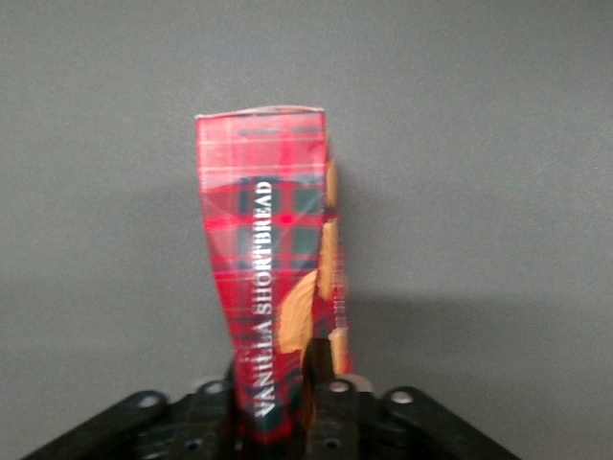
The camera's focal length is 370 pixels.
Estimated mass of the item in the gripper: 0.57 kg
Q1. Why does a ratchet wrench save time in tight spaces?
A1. It can be swung back and forth to turn a fastener without being lifted off and repositioned.

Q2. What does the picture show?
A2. A black gripper holds a red plaid box of vanilla shortbread in front of a plain grey surface.

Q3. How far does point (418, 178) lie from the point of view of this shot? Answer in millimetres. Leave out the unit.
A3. 206

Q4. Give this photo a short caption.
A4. Gripper holding a vanilla shortbread box

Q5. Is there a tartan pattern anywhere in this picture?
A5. Yes, there is.

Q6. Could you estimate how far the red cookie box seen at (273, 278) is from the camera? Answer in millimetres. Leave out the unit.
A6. 108

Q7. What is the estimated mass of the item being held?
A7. Its estimated mass is 0.57 kg.

